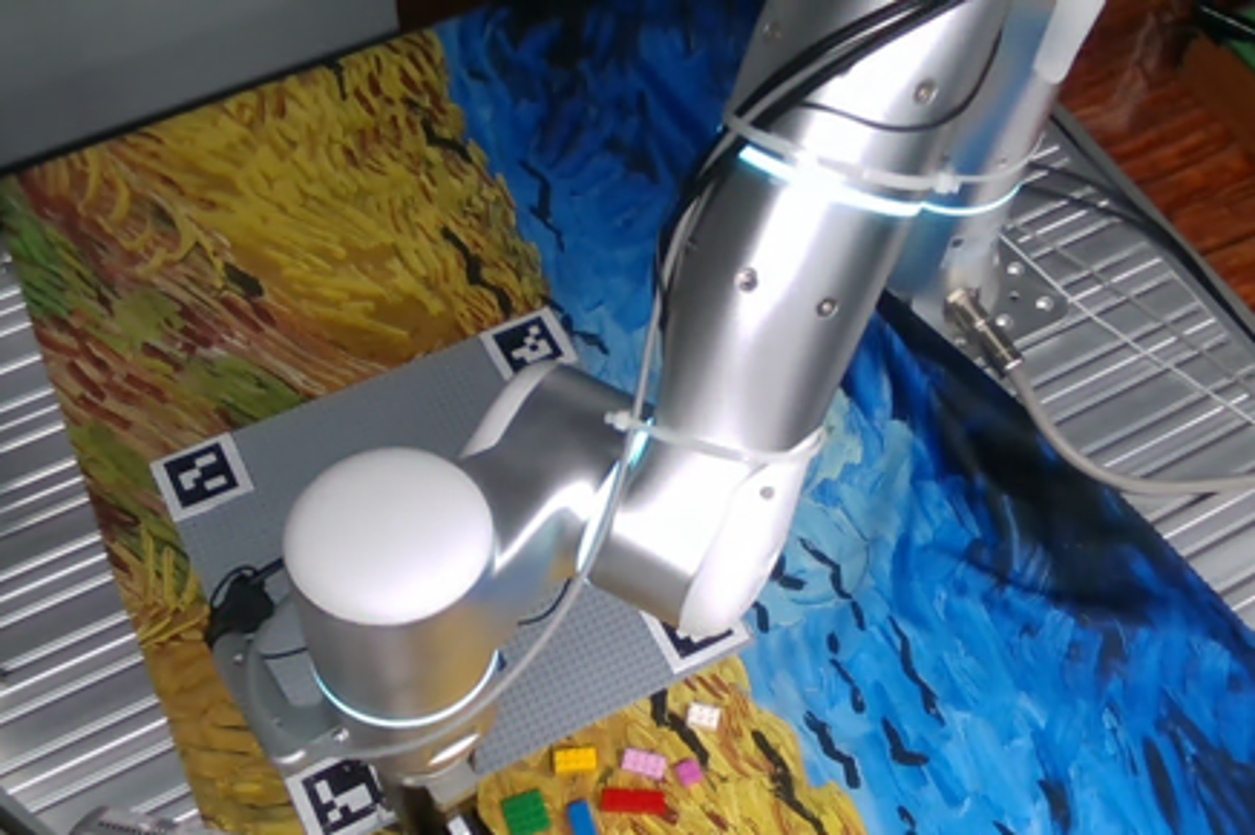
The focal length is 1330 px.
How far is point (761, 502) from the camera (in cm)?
63.8
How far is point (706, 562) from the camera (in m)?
0.644
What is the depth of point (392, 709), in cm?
66.7
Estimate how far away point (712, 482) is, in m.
0.636
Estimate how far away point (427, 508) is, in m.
0.572
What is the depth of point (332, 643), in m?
0.618
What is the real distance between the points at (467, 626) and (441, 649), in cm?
1.6
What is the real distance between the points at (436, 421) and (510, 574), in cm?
8.5
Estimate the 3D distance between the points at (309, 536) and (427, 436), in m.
0.070
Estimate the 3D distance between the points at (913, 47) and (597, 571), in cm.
28.7
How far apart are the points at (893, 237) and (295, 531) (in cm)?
29.5
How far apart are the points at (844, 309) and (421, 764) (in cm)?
33.9
